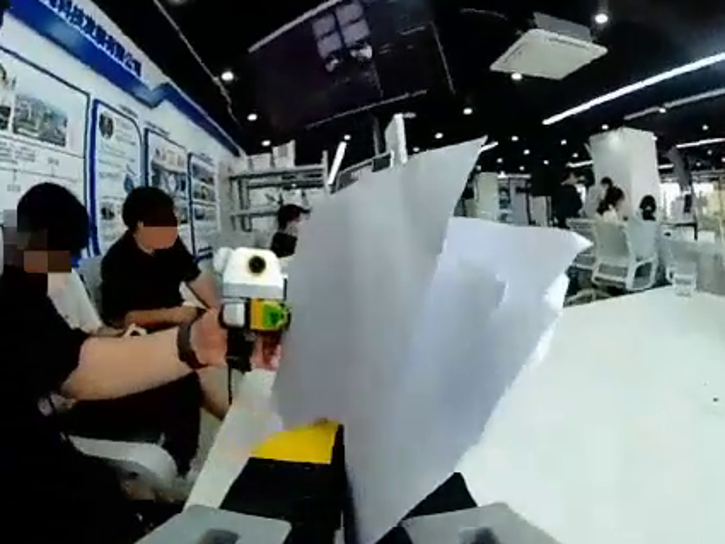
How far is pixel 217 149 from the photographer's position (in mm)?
4428

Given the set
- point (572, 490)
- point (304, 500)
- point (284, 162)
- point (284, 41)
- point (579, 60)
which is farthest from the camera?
point (284, 162)

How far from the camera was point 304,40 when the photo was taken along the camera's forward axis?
843 mm

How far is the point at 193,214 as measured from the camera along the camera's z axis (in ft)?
11.33

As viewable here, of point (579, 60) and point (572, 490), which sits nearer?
point (572, 490)

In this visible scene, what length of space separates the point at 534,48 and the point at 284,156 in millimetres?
3597

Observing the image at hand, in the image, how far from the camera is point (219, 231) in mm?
4381

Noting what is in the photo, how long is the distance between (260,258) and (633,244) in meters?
3.11

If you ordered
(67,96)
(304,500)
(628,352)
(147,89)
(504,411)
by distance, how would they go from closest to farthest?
(304,500), (504,411), (628,352), (67,96), (147,89)

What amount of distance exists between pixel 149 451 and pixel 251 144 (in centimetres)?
561.1

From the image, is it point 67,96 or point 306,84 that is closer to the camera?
point 306,84

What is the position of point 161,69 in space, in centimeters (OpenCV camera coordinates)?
(-179.9, -182.6, 248.1)

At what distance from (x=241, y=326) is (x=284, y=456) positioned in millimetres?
283

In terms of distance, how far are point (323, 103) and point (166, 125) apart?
101.75 inches

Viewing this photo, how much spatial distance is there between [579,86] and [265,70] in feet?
14.93

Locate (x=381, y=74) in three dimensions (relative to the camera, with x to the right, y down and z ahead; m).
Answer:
(0.051, -0.485, 0.787)

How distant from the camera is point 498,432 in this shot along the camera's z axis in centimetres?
34.1

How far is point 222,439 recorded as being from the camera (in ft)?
1.16

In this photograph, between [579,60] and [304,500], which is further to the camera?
[579,60]

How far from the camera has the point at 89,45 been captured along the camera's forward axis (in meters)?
1.35

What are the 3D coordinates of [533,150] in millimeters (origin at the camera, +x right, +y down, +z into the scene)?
(2759, -1913, 5072)

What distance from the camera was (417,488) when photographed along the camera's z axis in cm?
6.5

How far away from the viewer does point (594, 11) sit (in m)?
2.08
